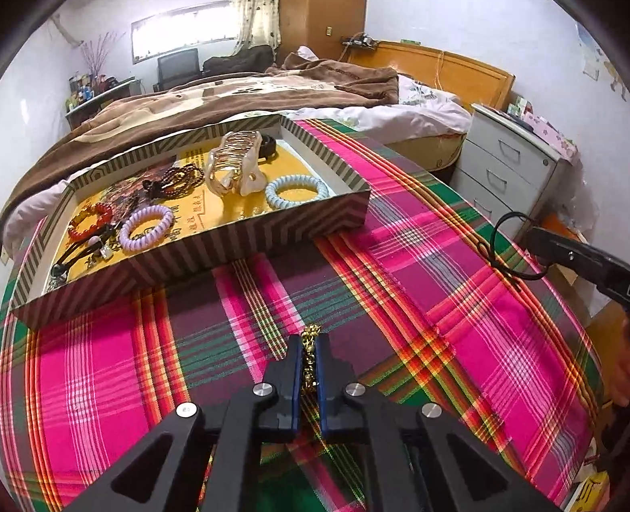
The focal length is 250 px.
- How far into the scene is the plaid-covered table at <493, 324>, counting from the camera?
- 13.9 cm
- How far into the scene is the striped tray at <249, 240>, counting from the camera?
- 15.6 cm
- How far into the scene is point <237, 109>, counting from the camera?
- 62.2 cm
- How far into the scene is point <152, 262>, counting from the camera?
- 12.9 cm
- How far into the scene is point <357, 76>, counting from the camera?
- 114.3 cm
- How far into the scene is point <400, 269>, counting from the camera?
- 16.9 cm
